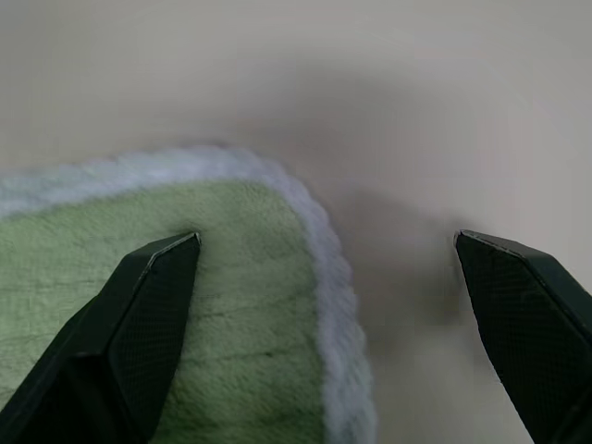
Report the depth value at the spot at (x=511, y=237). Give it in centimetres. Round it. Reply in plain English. Maybe 10 cm.
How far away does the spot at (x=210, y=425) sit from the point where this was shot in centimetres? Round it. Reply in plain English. The camera is 8 cm from the spot at (x=210, y=425).
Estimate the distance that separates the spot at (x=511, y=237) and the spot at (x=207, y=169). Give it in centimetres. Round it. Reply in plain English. About 9 cm, straight-line.
